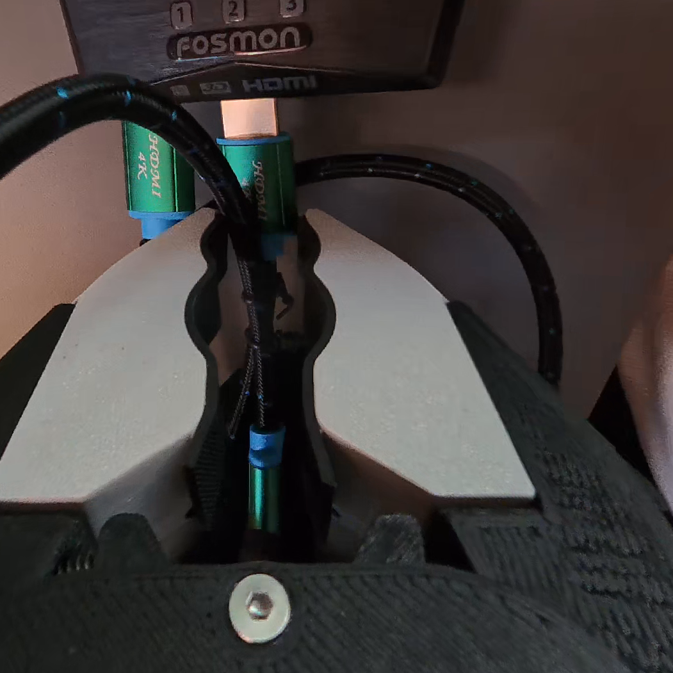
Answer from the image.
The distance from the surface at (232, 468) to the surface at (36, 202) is 10.3cm.
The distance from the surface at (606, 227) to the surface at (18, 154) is 18.7cm.
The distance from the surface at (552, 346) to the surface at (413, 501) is 13.8cm.
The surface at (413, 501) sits 6.9cm from the camera.
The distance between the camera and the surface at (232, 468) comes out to 16.5cm.
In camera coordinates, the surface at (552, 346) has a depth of 19.1cm.
